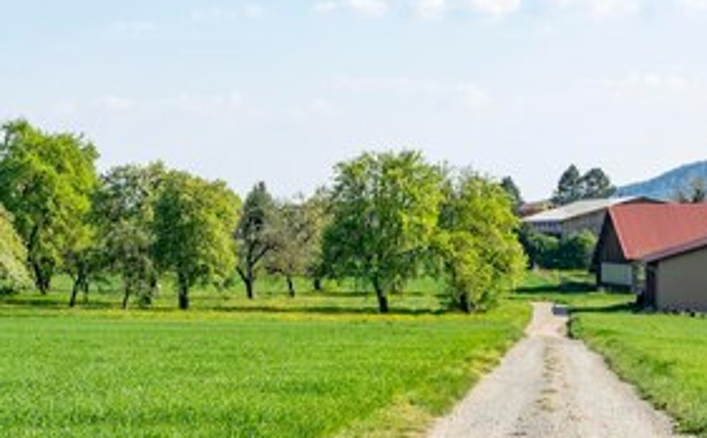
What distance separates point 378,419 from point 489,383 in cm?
1177

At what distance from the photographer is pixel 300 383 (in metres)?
31.6

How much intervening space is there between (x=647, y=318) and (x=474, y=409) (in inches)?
2077

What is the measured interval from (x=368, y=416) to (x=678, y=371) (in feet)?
47.4

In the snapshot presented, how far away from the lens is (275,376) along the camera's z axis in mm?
34441

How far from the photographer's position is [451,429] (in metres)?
25.7

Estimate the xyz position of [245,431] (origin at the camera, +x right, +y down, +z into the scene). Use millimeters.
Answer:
(-1745, 3438, 21219)

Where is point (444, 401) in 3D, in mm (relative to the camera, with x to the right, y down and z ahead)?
(2047, 4167, 30380)

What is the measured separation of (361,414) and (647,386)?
38.8 ft

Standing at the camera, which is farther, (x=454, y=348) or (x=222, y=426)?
(x=454, y=348)

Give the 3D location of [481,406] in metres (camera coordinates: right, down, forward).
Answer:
(2.90, 4.28, 30.41)

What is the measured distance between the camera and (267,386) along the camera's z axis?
31.2 metres

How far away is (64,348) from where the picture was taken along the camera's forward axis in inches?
1935

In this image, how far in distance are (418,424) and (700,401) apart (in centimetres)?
667

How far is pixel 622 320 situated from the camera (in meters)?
76.8

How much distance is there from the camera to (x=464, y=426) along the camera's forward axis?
26.2m

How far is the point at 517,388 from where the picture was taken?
35.1 meters

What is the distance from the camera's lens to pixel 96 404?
26.2m

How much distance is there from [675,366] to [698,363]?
1730 millimetres
